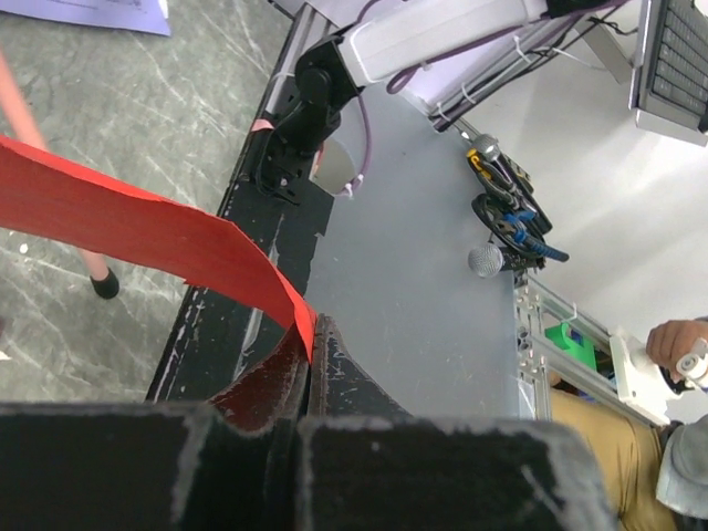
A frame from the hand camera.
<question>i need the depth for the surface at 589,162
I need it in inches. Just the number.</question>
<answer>46.2</answer>
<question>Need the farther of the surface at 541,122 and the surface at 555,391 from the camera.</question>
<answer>surface at 541,122</answer>
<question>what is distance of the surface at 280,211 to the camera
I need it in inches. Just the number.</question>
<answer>21.8</answer>
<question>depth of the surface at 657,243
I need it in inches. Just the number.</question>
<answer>55.3</answer>
